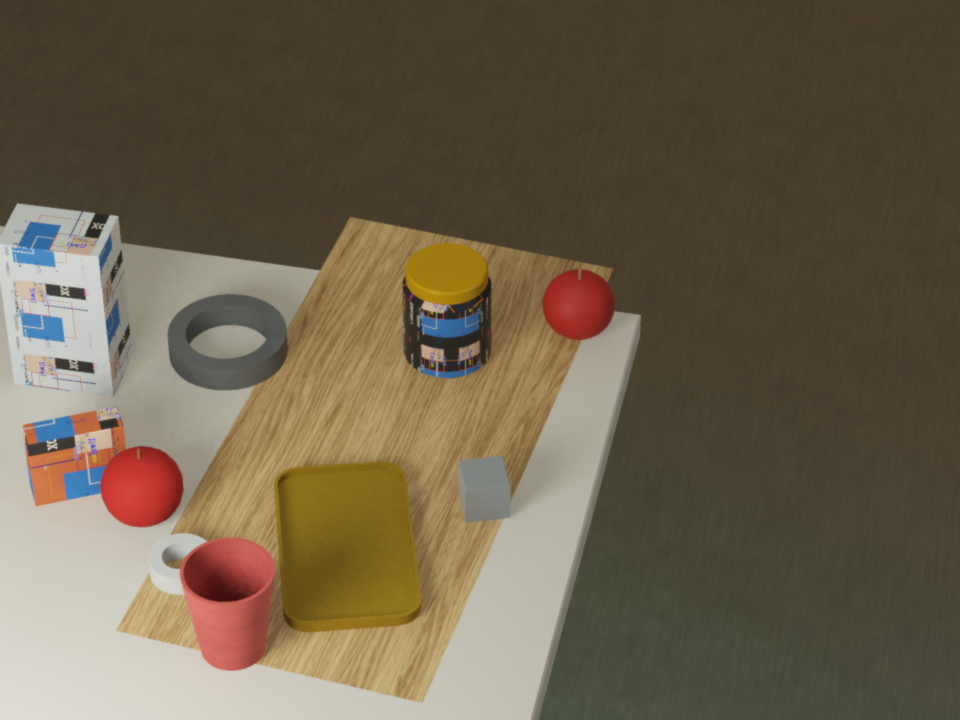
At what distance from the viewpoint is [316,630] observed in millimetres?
2299

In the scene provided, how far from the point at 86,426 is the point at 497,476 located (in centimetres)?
35.4

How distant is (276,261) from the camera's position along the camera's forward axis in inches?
149.43

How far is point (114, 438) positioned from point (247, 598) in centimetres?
25.5

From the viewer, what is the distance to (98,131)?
4022mm

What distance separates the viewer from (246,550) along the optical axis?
2.258 meters

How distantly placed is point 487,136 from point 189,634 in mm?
1822

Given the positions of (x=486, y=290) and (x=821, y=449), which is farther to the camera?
(x=821, y=449)

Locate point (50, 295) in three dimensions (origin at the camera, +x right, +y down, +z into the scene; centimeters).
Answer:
(-37.9, -5.7, 245.5)

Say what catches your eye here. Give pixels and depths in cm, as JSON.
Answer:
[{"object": "box", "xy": [71, 454], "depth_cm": 238.6}, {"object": "tray", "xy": [346, 547], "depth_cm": 237.1}]

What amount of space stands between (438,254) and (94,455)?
0.364m

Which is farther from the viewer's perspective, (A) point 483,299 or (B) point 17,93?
(B) point 17,93

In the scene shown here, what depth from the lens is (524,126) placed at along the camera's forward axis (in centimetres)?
403.5

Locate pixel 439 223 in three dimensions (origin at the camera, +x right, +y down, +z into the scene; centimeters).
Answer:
(-5.6, -18.9, 386.1)

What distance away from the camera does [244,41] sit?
4198 millimetres

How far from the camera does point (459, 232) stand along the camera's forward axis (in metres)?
3.846

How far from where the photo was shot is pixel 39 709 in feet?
7.329

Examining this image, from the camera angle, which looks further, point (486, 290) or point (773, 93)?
point (773, 93)
